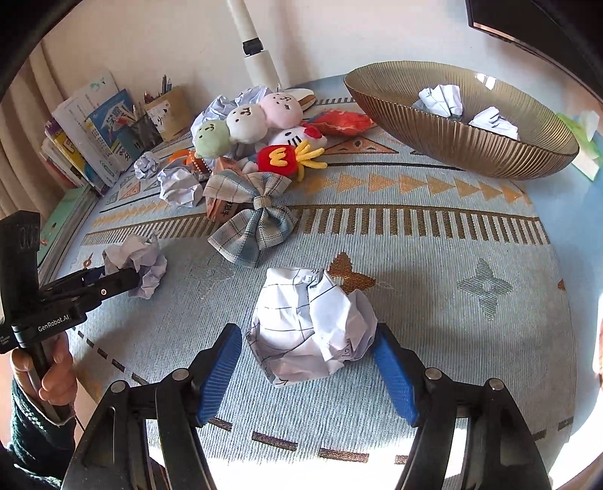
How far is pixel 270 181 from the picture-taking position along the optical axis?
0.173 m

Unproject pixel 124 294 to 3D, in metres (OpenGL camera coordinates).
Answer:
(-0.194, -0.030, -0.194)

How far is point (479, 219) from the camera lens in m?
0.142

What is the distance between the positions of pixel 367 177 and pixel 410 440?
201 millimetres

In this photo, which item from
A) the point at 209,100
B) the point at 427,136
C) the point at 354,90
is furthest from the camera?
the point at 209,100

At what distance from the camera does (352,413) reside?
0.103 m

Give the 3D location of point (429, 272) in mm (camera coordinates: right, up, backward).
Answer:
(80, -3, -134)

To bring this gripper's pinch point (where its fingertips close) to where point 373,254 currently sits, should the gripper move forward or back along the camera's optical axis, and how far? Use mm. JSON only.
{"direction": "forward", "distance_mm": 22}

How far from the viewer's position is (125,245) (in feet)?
0.553

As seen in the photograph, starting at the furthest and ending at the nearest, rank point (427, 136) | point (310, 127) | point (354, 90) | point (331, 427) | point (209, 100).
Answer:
point (209, 100) > point (310, 127) > point (354, 90) > point (427, 136) > point (331, 427)

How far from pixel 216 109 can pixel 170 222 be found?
0.154 metres

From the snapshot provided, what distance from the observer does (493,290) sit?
4.50 inches

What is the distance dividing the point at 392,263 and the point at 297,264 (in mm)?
64

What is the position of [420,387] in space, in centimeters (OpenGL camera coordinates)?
(4.0, -4.2, -6.6)

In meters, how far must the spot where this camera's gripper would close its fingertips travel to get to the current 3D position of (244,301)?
0.052

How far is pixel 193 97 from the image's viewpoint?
0.404m

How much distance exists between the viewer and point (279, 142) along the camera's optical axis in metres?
0.195

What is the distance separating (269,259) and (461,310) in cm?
13.5

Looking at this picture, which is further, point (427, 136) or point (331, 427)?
point (427, 136)

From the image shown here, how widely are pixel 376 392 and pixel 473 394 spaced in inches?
2.26

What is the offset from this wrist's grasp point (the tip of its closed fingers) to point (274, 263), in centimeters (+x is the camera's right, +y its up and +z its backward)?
(-2.2, 3.9, -3.7)

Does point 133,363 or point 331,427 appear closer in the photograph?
point 331,427

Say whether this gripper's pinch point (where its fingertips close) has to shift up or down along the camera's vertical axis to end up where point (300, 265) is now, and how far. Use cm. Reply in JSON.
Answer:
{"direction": "up", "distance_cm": 3.7}

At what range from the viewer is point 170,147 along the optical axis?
40.2 cm

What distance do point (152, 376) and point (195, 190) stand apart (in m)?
0.184

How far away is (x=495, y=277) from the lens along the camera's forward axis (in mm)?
118
